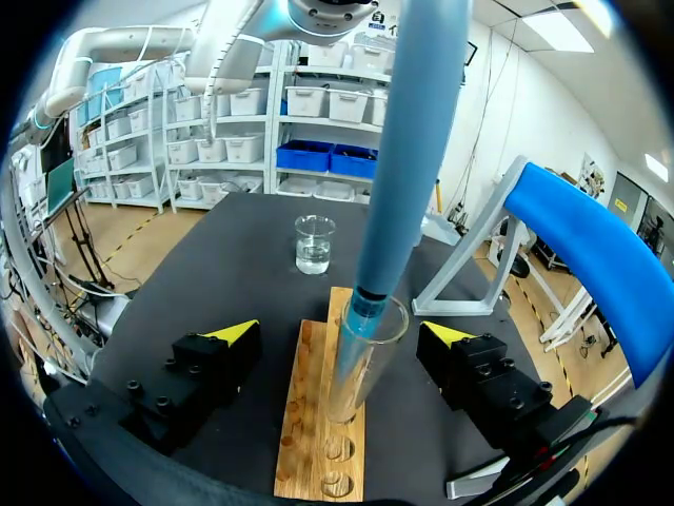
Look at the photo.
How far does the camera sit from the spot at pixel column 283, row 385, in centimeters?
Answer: About 21.3 centimeters.
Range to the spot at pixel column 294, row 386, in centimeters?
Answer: About 20.0 centimeters.
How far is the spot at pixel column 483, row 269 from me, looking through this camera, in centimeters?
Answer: About 184.1 centimeters.
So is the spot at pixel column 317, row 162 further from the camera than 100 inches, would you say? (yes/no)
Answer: No.
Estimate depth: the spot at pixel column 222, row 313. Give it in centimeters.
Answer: About 27.8 centimeters.
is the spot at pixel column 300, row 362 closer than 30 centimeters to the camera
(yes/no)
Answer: Yes.
